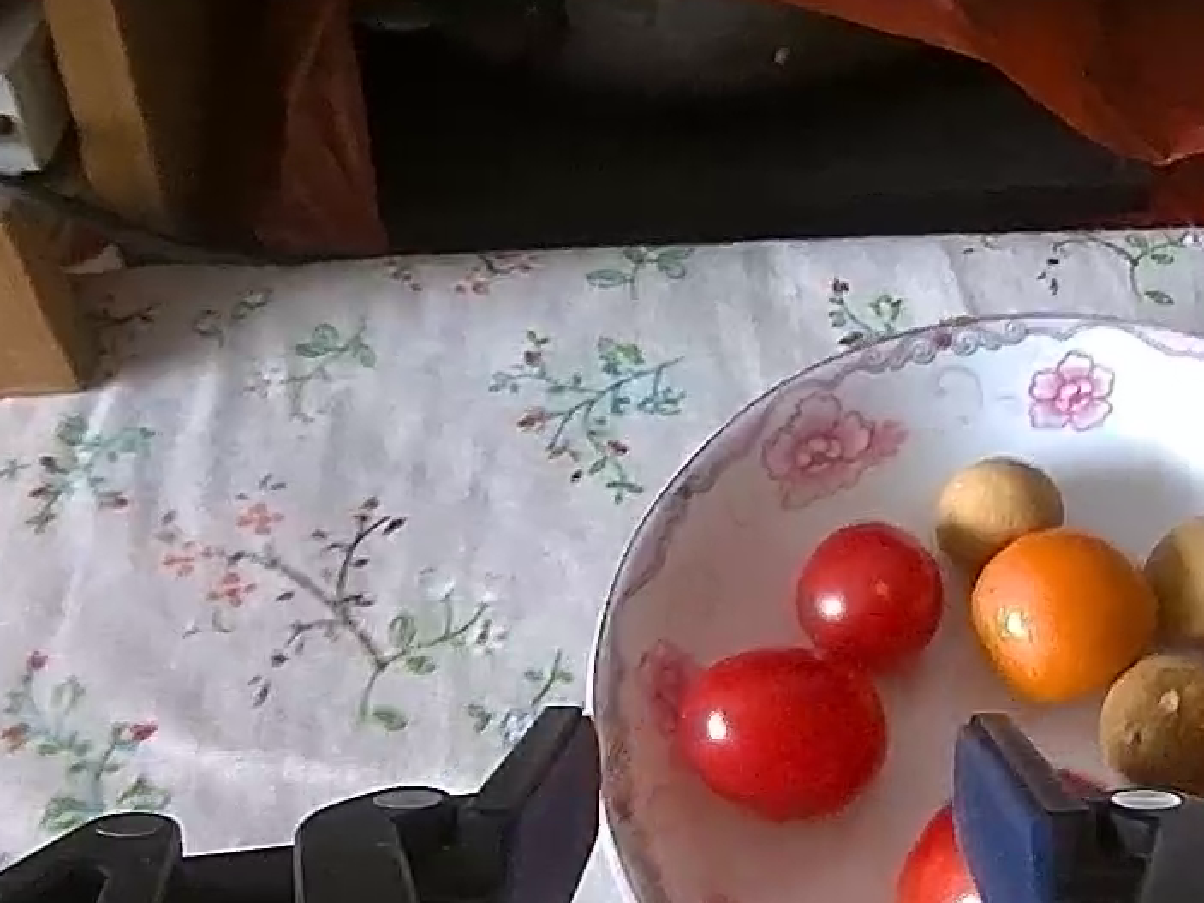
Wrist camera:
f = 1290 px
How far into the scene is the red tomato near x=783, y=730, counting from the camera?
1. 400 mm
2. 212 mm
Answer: 2
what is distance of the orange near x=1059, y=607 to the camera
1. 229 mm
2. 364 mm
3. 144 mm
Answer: 1
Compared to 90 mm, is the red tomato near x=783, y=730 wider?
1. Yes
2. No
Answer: 2
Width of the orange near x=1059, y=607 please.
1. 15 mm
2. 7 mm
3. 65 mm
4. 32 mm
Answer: 4
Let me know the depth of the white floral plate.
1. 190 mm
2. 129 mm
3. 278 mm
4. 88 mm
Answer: 3
